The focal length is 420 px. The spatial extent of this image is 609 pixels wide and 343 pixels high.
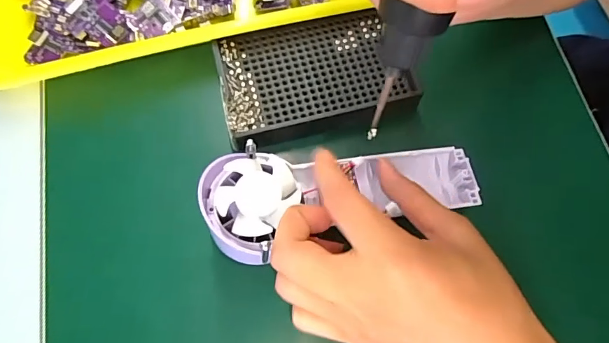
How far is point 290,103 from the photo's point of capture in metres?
0.30

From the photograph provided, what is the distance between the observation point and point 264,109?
297 millimetres

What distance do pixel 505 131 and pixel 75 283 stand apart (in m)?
0.43

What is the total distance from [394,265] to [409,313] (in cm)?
2.4

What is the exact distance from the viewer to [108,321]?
430mm

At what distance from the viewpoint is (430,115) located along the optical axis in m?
0.35

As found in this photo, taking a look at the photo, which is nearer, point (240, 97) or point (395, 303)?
point (395, 303)

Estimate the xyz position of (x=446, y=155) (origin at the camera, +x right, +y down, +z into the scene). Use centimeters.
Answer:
(9.7, -1.1, 28.8)

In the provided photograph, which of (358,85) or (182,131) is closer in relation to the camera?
(358,85)

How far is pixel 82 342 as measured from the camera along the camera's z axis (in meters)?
0.41

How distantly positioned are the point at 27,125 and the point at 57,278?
18.3 centimetres

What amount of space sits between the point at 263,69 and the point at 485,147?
0.19 metres

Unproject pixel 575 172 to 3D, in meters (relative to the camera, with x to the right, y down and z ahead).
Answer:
(0.211, 0.001, 0.326)

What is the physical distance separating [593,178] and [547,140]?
44mm

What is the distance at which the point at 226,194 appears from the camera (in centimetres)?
24.3

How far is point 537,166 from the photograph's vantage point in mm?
335

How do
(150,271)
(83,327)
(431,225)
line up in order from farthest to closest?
(150,271) → (83,327) → (431,225)

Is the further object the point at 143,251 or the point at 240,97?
the point at 143,251

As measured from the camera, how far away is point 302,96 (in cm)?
30.1

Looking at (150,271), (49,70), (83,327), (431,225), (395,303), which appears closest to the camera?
(395,303)

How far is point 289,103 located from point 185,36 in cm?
8.8

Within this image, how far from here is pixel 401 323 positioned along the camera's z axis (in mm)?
199

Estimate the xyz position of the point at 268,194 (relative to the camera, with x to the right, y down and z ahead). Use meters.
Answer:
(-0.021, 0.013, 0.239)
